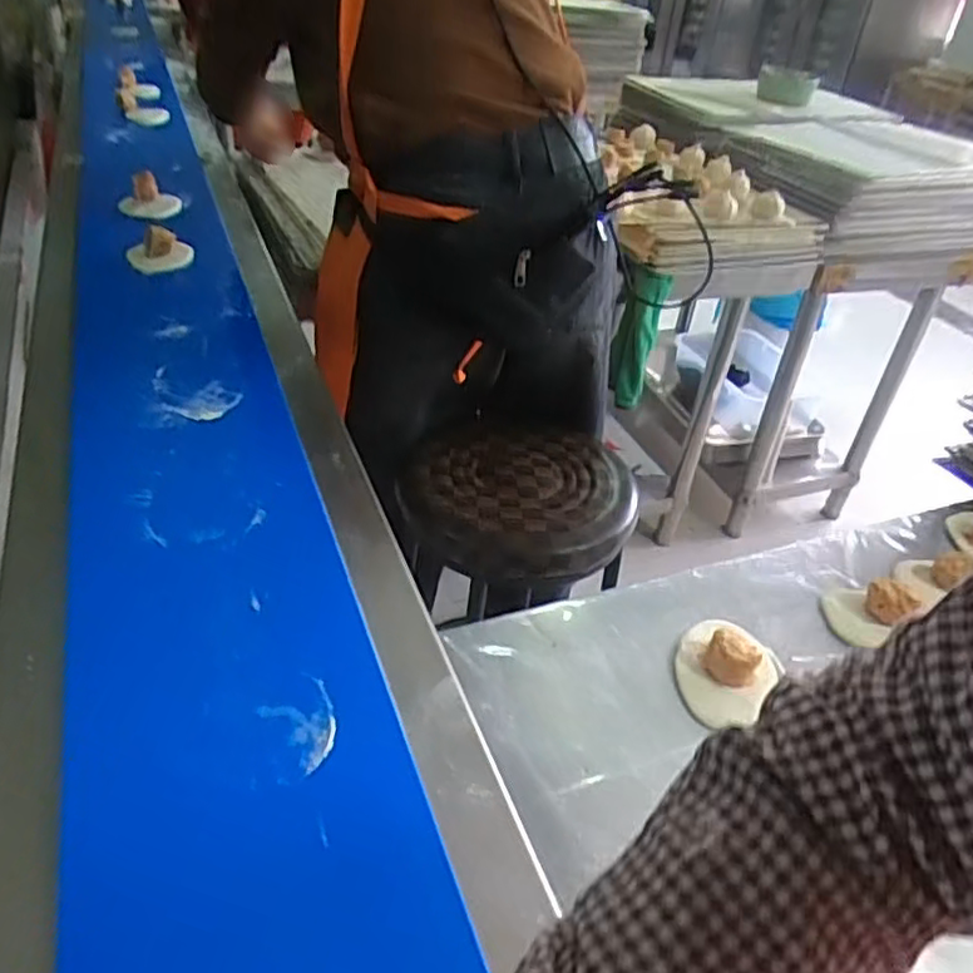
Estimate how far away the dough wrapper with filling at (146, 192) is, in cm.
123.5
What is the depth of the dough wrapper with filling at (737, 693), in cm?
62.2
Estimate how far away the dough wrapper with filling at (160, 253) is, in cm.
107.9
